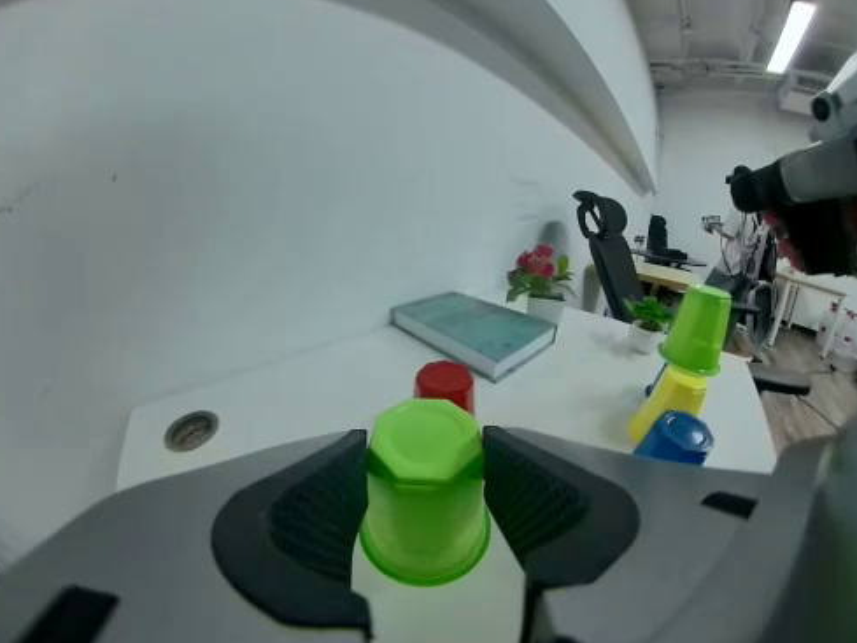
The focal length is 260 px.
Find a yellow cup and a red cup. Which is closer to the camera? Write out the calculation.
Yellow cup: at (665, 396), depth ≈ 19.2 cm
Red cup: at (444, 379), depth ≈ 21.2 cm
Comparison: 19.2 < 21.2
Closer: yellow cup
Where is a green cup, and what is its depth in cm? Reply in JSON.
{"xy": [423, 531], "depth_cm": 8.6}
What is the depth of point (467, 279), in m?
0.630
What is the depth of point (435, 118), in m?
0.450
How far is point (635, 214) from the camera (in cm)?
231.9
